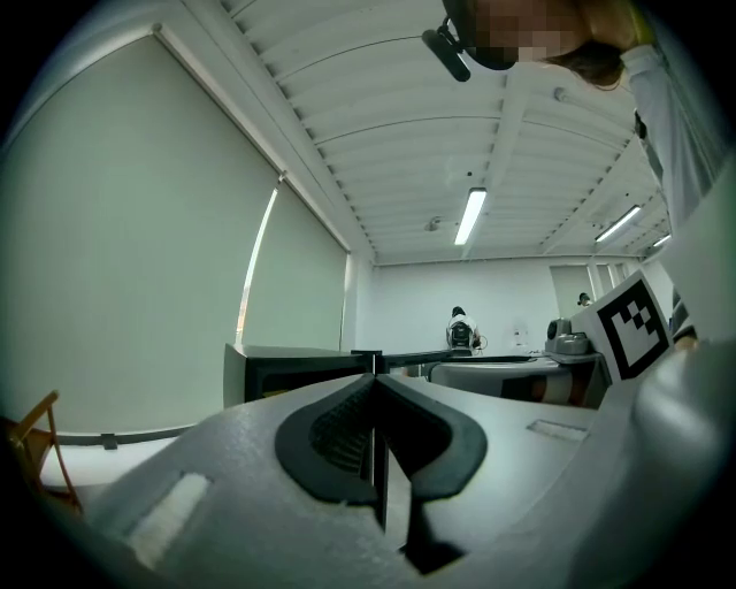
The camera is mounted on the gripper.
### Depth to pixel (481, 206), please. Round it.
~169 cm.

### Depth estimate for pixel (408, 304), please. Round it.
~349 cm.

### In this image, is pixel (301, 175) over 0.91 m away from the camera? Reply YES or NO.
YES.

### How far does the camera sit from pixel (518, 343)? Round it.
~265 cm.

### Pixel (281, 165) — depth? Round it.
~135 cm.

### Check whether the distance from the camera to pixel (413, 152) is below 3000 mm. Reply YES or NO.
YES.

